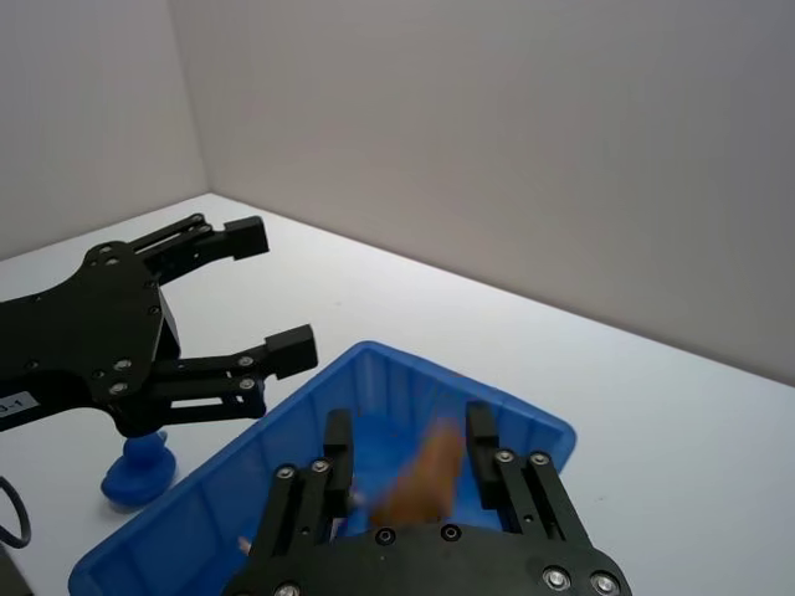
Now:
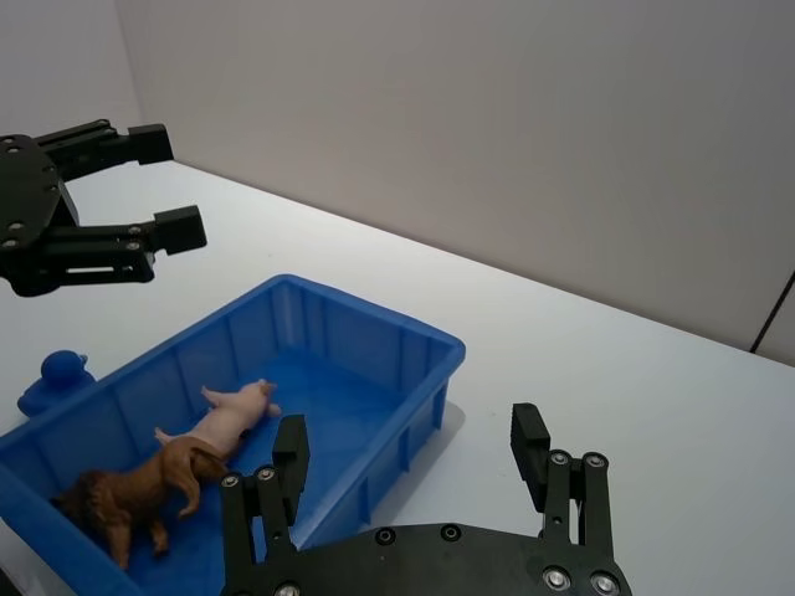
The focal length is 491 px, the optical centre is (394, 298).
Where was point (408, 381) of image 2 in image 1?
hidden
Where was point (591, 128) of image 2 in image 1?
[694, 170]
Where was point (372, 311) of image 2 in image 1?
[465, 385]
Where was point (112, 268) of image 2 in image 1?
[220, 400]
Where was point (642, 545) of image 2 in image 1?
out of view
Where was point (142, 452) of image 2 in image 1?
[228, 545]
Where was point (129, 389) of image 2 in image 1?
[217, 483]
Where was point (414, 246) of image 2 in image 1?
[486, 290]
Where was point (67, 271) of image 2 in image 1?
[172, 405]
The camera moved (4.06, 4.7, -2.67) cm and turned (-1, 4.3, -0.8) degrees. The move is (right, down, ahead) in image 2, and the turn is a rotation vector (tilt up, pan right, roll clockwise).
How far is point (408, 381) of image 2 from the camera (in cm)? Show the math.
Same point in image 1: hidden, so can't triangulate
Estimated depth ≈ 38.9 cm
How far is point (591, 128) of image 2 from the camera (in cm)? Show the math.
Same point in image 1: (694, 170)
Lens distortion: small
Corrected for the turn = (694, 170) rotated by (1, -4.3, 0.8) degrees = (648, 170)
Shift in x = 648 − 591 = 57 px
Pixels from centre = 648 − 394 = 254 px
Depth = (focal length × move right − pixels from centre × move ahead) / shift = (491 × 4.06 − 254 × (-2.67)) / 57 = (1993.46 − (-678.18)) / 57 = 2671.64 / 57 = 46.9 cm
